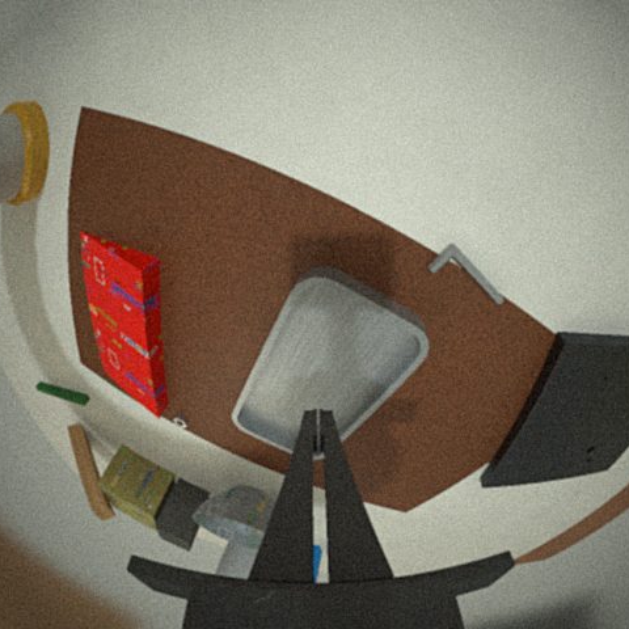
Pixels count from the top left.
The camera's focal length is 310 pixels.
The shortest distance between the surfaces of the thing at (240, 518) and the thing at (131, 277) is 0.11 meters.
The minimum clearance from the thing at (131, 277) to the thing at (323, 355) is 0.07 meters.
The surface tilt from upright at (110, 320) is 77°.
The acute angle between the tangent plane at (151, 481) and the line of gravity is 0°.
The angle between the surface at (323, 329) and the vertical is 90°.
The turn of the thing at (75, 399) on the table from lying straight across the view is 9°.
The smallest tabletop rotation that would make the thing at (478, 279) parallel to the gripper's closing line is 37°.
